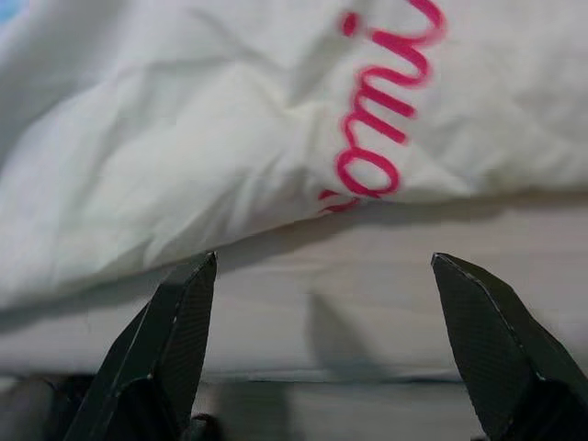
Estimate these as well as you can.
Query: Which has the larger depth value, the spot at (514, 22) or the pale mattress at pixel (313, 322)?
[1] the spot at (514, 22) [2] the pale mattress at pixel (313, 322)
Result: 2
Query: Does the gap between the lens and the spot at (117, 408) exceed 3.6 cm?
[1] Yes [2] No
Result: 1
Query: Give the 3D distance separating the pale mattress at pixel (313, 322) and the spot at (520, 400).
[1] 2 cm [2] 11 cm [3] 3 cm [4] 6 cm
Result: 2
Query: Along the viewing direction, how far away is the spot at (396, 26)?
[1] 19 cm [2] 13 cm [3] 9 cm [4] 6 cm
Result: 2
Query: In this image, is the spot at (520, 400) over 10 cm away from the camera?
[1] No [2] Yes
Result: 1
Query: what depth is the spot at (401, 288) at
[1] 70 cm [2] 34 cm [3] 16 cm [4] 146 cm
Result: 3
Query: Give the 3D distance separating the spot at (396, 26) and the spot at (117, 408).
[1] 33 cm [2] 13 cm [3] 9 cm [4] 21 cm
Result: 2
